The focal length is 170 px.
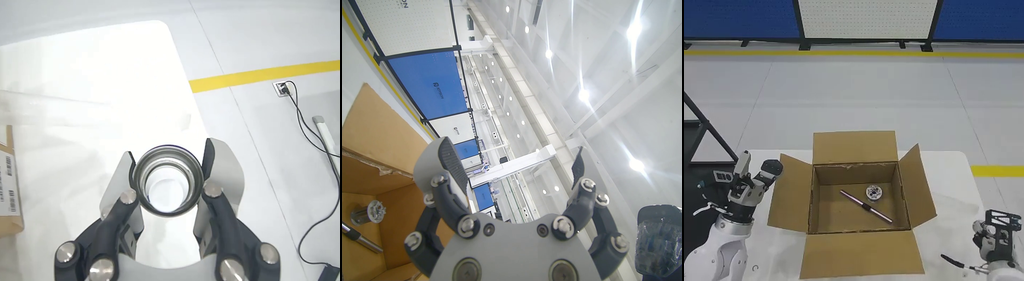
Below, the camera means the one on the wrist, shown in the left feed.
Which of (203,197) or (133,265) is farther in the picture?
(203,197)

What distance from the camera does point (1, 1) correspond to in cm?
122.6

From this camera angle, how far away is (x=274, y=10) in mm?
1444

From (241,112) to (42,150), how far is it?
3.337 feet

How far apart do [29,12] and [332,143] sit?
87.15 inches

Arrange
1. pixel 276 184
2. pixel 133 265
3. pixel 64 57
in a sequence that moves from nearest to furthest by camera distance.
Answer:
pixel 133 265, pixel 64 57, pixel 276 184

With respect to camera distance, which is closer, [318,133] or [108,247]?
[108,247]

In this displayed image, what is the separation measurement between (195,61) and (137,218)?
1.23 meters

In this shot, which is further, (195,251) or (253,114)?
(253,114)

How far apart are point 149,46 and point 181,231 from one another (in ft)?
1.18

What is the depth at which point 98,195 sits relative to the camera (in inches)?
10.71

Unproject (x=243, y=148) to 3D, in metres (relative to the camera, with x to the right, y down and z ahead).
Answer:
(0.404, 0.061, 0.968)

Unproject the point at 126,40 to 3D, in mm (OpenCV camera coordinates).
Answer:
(-95, -205, 371)

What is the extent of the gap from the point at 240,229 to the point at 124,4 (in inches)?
65.06

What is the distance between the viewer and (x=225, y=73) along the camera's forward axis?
115.6 cm

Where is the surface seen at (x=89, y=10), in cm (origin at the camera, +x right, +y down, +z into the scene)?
(-58.0, -91.8, 124.6)

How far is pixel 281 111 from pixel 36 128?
1.22 metres

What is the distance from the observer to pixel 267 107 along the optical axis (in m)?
1.08

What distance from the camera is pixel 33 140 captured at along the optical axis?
0.950 feet

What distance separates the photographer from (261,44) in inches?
50.62

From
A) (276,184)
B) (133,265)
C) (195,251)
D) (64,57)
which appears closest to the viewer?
(133,265)

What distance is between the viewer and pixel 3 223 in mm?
228

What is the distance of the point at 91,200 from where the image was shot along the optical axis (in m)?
0.27
